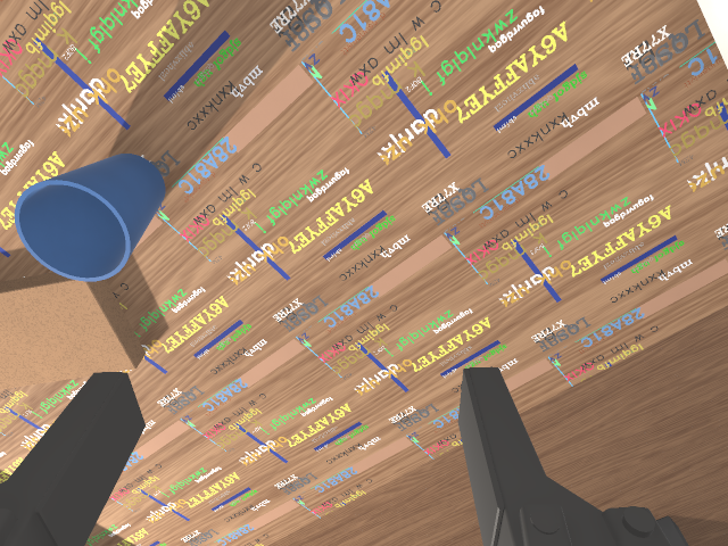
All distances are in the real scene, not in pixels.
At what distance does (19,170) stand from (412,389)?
40.6 centimetres

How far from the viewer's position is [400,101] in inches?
14.49

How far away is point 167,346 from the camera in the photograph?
0.489 metres

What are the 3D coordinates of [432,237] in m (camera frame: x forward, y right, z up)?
(0.424, 0.059, 0.031)

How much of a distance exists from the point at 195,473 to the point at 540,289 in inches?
17.69

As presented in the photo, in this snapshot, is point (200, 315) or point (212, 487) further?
point (212, 487)

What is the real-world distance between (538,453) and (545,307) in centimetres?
148.0

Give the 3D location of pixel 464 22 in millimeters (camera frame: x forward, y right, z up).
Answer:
(341, 70, 174)

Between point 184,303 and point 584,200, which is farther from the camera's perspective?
point 184,303

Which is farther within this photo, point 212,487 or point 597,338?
point 212,487

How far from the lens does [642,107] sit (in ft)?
1.205

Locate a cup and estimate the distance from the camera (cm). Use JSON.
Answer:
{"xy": [84, 221], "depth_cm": 37.5}

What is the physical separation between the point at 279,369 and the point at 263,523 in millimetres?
265

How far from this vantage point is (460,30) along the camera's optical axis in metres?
0.343

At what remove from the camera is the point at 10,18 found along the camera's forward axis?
344 mm

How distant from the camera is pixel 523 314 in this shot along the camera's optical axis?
463 millimetres

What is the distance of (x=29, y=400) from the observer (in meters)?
0.530

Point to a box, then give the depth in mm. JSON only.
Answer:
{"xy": [61, 331], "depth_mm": 451}

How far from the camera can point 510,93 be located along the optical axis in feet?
1.194
